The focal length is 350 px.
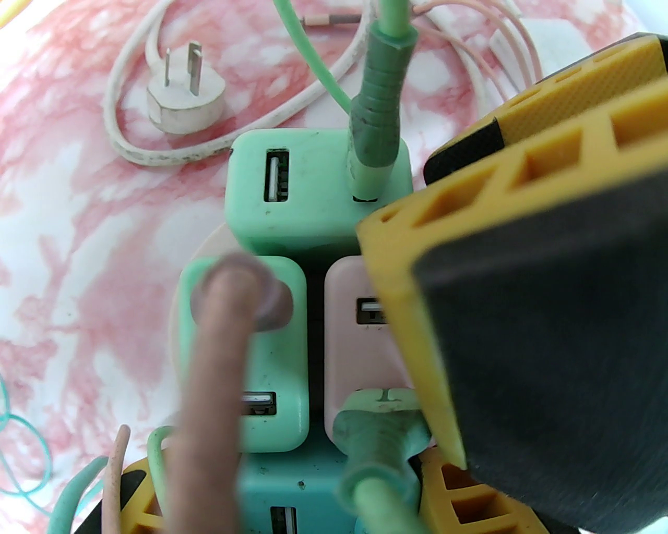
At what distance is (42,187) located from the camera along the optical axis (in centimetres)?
13.9

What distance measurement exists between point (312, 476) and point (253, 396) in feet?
0.066

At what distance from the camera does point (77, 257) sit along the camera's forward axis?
0.457 feet

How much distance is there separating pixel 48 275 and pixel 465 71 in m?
0.251

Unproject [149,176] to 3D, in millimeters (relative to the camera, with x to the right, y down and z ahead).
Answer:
(-81, -43, 145)

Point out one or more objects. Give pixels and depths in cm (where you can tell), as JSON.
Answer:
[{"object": "green cable", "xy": [376, 99]}, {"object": "teal plug", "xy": [276, 485], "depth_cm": 6.1}, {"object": "pink plug", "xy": [347, 334], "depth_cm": 6.5}, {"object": "round pale pink socket", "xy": [205, 249]}, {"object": "mint plug", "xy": [313, 197], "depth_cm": 6.7}]

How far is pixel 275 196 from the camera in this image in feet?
0.224

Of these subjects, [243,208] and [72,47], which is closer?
[243,208]

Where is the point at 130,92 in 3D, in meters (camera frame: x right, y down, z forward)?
(-0.102, -0.093, 0.147)

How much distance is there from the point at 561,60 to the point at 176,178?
0.220m

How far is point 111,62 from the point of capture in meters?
0.147

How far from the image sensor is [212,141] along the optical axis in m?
0.141

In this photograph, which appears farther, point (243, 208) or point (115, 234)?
point (115, 234)

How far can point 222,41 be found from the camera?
0.500 feet

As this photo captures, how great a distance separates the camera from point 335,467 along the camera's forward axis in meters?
0.062

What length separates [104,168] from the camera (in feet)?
0.470

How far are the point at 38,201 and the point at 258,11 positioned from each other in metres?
0.162
